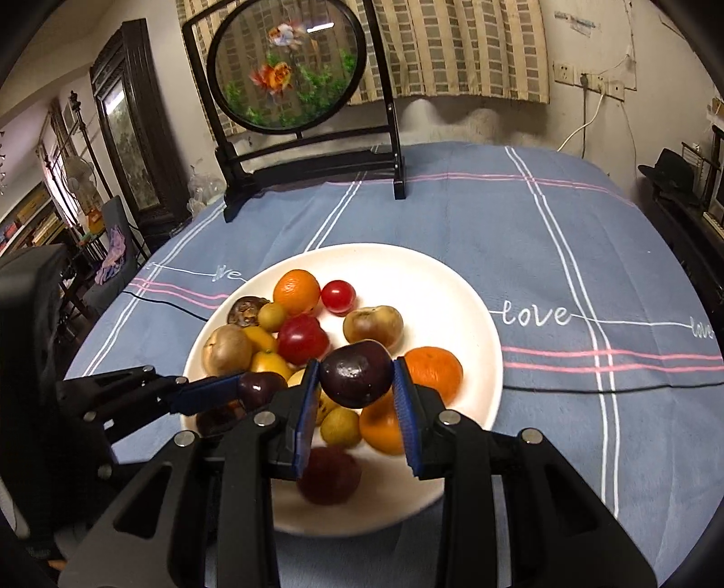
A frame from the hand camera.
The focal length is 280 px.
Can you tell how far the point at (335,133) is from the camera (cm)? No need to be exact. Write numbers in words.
forty-three centimetres
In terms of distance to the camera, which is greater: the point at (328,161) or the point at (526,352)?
the point at (328,161)
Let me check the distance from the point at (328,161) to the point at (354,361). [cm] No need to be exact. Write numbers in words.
forty-five centimetres
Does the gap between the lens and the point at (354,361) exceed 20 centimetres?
nope
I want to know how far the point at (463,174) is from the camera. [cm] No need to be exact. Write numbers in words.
forty-two centimetres
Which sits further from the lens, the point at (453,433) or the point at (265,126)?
the point at (265,126)
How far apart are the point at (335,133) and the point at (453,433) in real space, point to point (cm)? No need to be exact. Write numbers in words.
forty-nine centimetres
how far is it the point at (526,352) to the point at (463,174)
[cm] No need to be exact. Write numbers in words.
thirty-four centimetres
